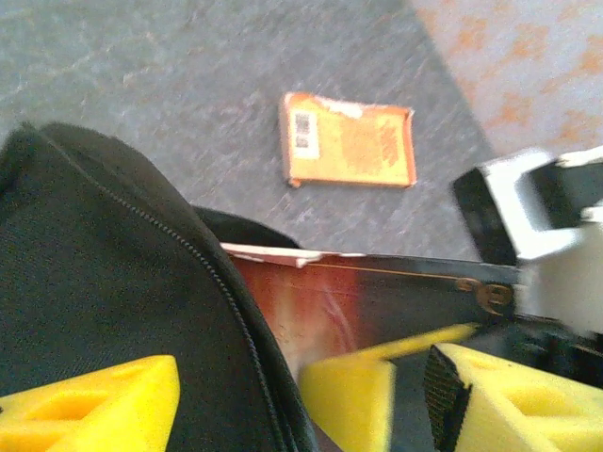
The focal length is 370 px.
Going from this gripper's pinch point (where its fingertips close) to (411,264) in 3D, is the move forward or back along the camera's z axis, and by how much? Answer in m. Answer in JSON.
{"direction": "forward", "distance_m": 0.044}

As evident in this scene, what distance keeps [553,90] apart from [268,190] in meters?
0.43

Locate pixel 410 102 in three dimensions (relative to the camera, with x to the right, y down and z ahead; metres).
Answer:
(0.167, -0.184, 0.543)

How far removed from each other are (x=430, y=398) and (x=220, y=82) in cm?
42.5

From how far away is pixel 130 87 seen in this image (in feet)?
1.30

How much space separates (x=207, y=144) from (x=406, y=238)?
10.66 inches

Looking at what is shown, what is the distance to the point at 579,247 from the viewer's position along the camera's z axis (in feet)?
0.42

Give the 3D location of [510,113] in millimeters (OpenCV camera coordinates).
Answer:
(336, -179, 578)

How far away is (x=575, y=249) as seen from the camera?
128 mm

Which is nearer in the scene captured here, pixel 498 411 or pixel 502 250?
pixel 498 411

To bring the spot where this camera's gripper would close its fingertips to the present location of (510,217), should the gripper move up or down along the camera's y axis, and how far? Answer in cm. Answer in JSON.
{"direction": "up", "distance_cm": 3.8}

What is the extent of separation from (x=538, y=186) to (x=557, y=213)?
1.1cm

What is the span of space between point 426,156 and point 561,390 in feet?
1.62

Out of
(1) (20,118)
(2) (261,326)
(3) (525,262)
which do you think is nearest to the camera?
(2) (261,326)

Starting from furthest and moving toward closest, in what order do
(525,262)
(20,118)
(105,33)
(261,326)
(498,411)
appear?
(105,33), (20,118), (525,262), (261,326), (498,411)

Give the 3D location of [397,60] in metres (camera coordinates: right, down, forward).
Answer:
(0.151, -0.251, 0.556)

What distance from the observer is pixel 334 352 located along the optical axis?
137mm

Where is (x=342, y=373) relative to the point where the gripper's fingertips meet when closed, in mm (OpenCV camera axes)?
(14, 15, 31)

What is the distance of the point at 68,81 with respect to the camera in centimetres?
37.5

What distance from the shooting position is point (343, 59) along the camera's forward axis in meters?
0.52

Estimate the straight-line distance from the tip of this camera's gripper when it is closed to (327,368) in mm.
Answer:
41

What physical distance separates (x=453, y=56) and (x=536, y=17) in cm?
13.4

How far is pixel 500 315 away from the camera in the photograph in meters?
0.13

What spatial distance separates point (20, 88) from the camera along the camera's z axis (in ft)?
1.17

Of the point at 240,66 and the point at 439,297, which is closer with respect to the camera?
the point at 439,297

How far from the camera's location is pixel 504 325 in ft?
0.39

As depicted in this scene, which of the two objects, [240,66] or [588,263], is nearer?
[588,263]
